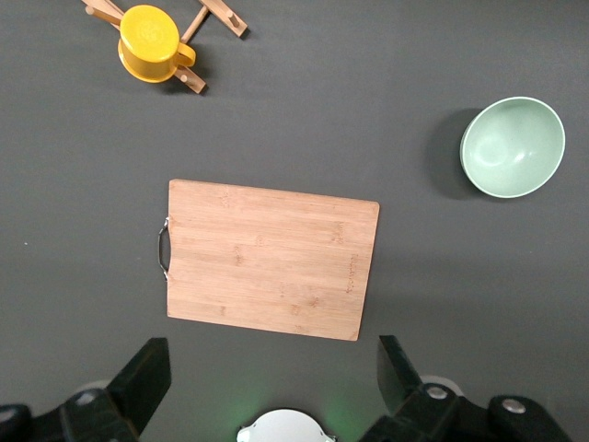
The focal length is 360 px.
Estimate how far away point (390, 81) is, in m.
0.519
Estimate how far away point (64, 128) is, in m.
0.560
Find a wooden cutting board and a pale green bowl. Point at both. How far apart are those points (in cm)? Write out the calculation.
Wooden cutting board: at (264, 260), depth ≈ 57.8 cm
Pale green bowl: at (512, 147), depth ≈ 51.9 cm
Offset in the image plane ≈ 40.5 cm
Depth offset = 57.8 − 51.9 = 5.9 cm
Total distance = √(offset in the image plane² + depth offset²) = √(40.5² + 5.9²) = 40.9 cm
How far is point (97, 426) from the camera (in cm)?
8.8
